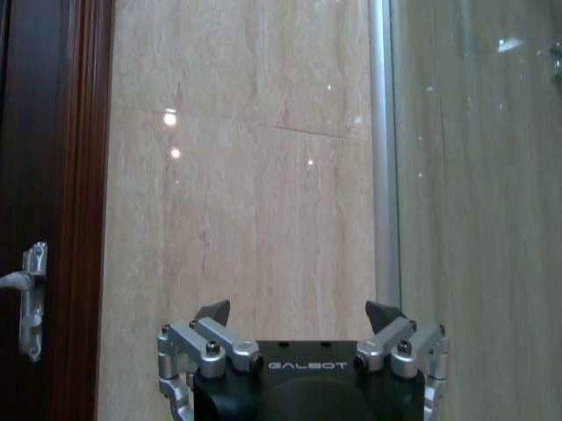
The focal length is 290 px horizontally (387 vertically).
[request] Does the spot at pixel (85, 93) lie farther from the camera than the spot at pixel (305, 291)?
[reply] No
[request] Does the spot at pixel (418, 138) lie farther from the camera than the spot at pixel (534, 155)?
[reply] No
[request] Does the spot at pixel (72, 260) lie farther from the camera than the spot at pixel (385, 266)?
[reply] No
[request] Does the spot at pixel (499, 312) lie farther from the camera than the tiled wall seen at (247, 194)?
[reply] Yes
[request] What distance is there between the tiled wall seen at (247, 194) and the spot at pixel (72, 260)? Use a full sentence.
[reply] The segment joining the tiled wall seen at (247, 194) and the spot at pixel (72, 260) has a length of 28.4 centimetres.
